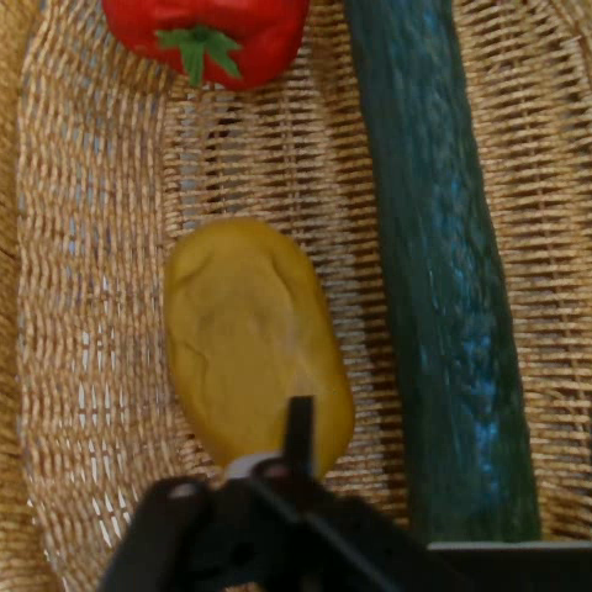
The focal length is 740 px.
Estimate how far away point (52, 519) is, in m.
0.23
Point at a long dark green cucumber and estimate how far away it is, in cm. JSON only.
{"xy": [443, 273], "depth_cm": 21.4}
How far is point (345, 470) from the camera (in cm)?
25.9
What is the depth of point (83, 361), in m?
0.26
